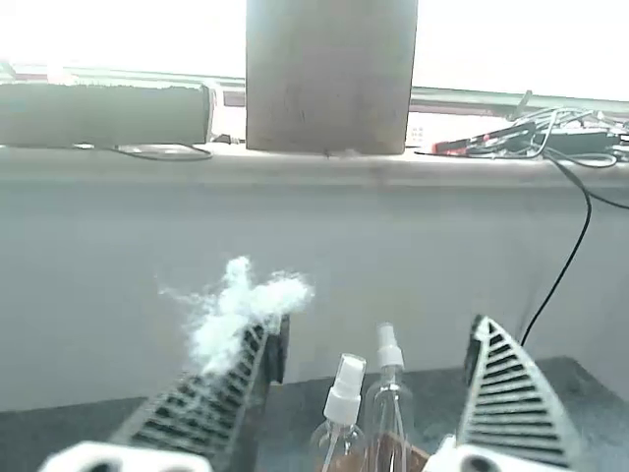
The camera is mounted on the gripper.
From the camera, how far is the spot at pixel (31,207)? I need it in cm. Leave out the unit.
43.1
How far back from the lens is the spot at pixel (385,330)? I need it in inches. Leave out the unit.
16.0
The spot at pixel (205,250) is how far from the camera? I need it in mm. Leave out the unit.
479
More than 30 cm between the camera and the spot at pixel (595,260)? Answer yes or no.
Yes.
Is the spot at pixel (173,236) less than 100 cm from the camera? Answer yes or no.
Yes.
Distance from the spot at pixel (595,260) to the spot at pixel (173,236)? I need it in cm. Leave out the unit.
54.5
